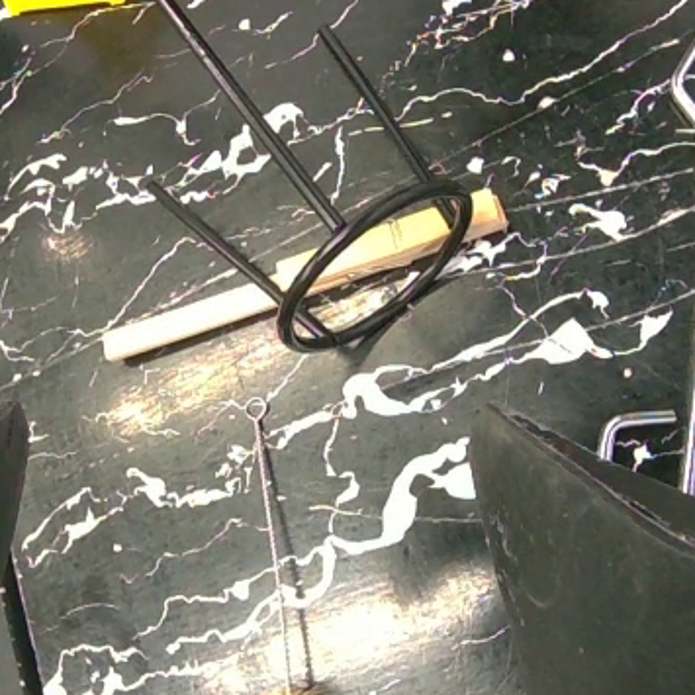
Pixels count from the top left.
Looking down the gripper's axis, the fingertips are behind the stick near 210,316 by 13.1cm.
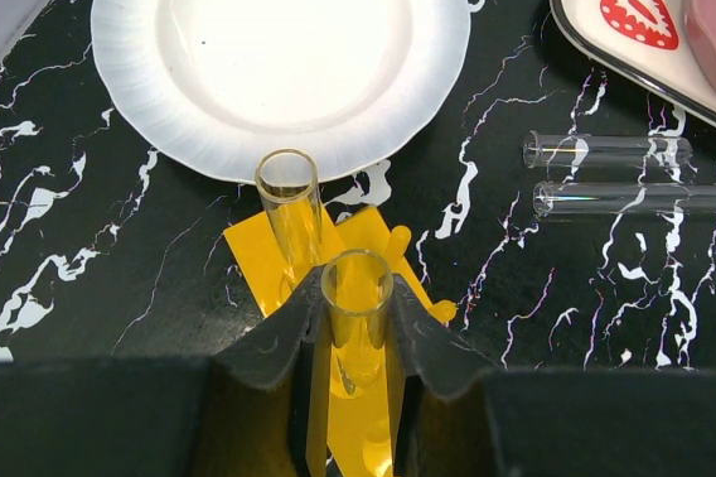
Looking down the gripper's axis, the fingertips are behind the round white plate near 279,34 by 20.0cm.
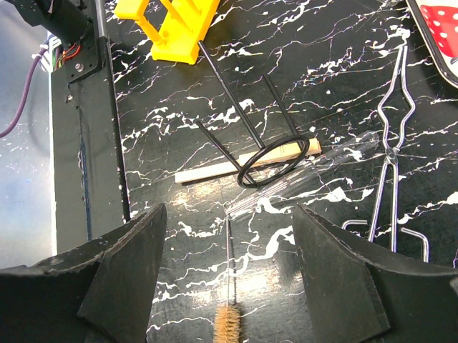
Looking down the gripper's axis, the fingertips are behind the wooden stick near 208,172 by 13.9cm.
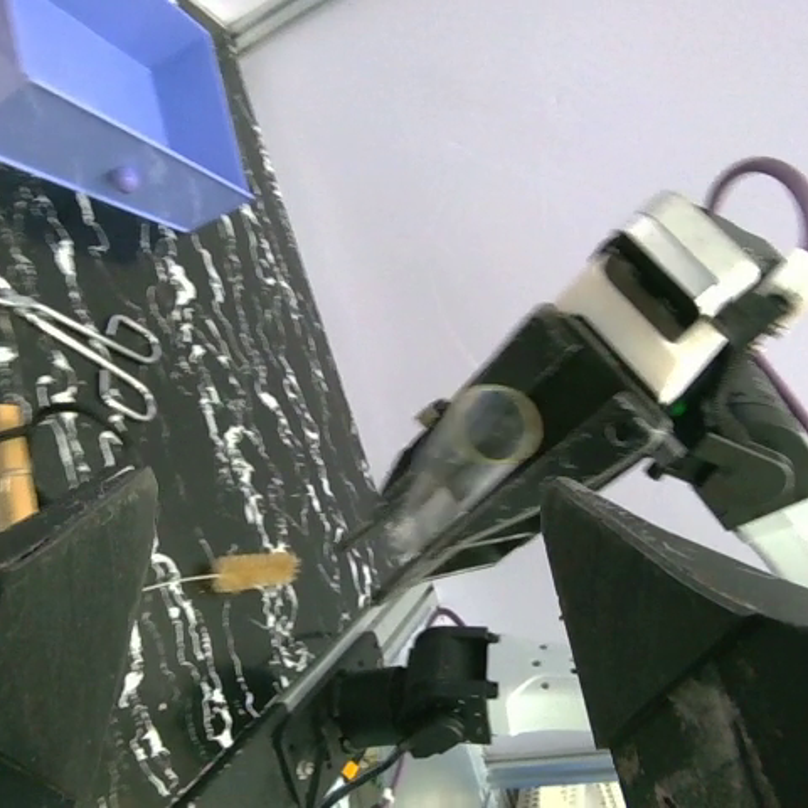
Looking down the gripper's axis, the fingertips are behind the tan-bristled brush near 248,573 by 14.6cm.
